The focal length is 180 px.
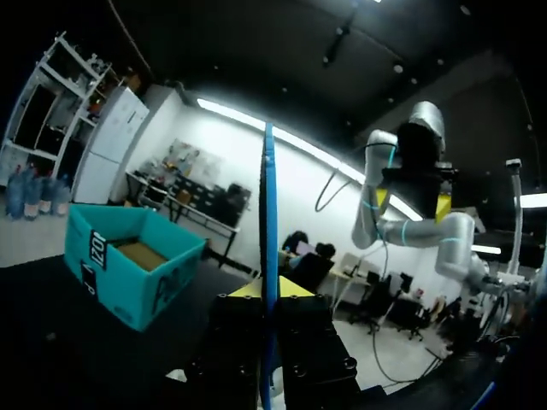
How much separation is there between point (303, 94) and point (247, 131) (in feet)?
4.19

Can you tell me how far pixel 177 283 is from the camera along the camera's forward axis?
16.34 inches

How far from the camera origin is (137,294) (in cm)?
22.0

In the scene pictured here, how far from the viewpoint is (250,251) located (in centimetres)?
311.7

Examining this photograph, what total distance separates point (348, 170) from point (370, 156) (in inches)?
110.89

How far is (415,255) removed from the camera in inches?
135.54

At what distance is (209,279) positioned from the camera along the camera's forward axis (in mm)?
658

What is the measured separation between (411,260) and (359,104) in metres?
3.79

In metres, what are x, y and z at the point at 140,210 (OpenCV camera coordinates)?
(-0.494, 0.003, 0.537)

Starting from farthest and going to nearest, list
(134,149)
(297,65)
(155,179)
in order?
(155,179) > (134,149) > (297,65)

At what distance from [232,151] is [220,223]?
1426 mm

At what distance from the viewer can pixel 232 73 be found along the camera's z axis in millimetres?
2693

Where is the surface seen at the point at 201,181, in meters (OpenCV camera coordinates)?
(-1.190, -0.461, 2.769)

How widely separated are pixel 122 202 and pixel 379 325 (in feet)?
17.99

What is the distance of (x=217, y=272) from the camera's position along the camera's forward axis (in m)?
0.77

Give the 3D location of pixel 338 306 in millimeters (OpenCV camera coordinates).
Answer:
(1303, 1941, 3092)

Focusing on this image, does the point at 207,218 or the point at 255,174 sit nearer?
the point at 207,218

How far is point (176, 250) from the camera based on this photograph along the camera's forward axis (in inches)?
23.93

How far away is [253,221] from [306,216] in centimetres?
95.9

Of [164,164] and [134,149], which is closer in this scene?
[134,149]

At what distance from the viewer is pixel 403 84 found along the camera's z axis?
1.35 m

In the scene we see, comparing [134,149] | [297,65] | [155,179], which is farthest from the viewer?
[155,179]

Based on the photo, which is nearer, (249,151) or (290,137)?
(290,137)
